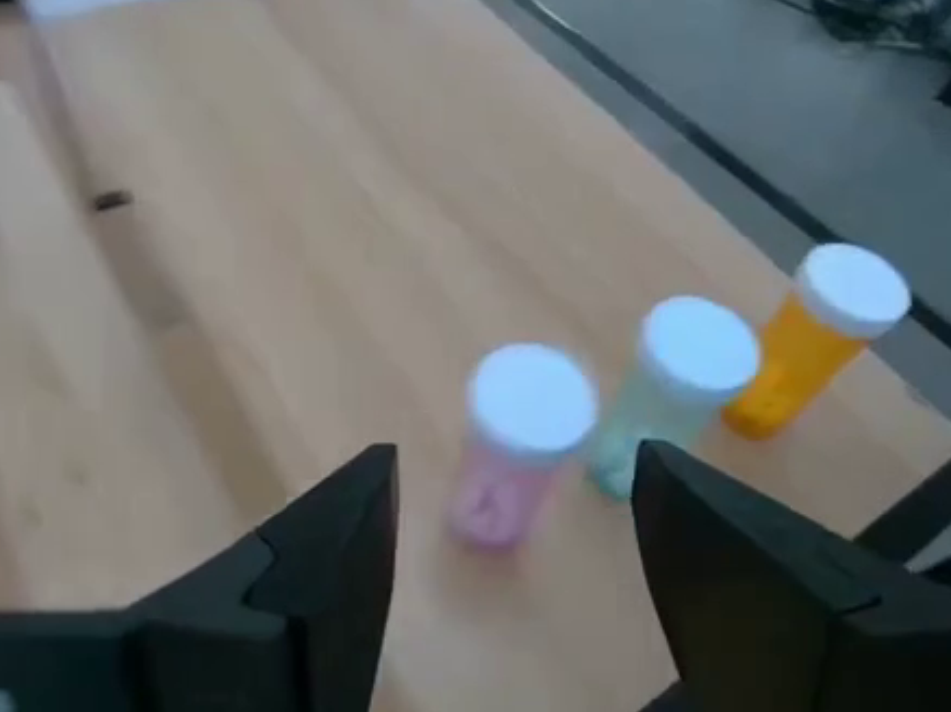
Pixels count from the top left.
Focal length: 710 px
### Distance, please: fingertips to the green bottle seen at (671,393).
63 millimeters.

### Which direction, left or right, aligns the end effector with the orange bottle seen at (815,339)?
Looks like right.

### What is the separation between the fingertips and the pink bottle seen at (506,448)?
The fingertips are 34 millimeters from the pink bottle seen at (506,448).

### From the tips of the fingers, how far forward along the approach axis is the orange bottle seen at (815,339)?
Approx. 77 millimeters.

